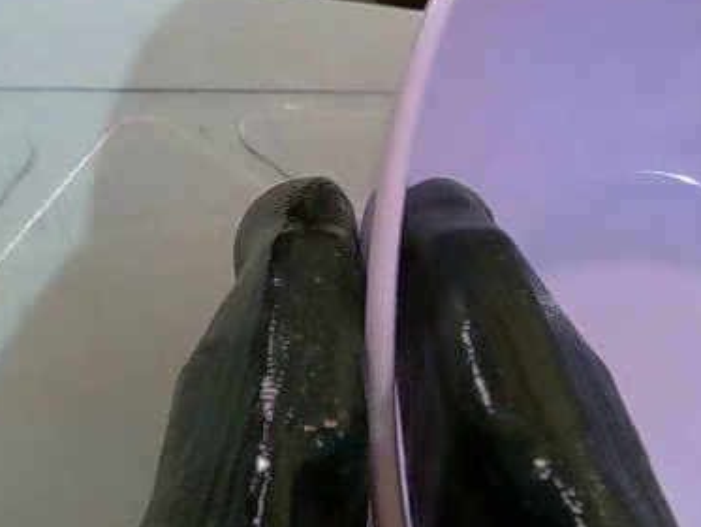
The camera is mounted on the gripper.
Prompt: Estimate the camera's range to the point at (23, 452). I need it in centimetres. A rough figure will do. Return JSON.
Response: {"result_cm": 9}

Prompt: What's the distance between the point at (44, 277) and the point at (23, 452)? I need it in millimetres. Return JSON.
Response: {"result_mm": 24}

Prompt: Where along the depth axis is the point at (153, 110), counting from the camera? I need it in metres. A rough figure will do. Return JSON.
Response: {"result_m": 0.13}

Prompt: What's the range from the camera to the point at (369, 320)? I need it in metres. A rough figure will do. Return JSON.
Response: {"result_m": 0.07}

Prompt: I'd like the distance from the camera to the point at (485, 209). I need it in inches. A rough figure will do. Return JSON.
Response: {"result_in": 3}

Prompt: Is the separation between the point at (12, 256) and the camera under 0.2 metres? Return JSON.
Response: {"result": true}

